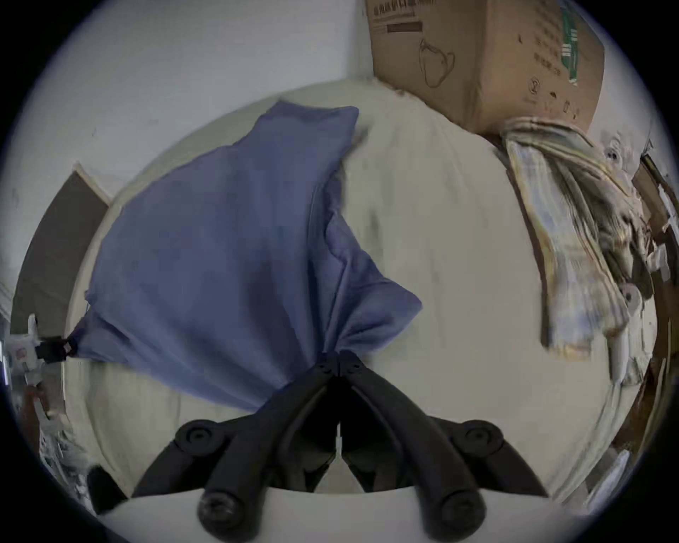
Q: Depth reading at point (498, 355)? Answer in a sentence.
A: I'd estimate 11.2 cm.
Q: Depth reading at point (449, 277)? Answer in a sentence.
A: I'd estimate 14.4 cm.
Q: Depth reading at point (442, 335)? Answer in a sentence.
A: I'd estimate 12.7 cm.
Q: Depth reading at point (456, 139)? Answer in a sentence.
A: I'd estimate 23.5 cm.
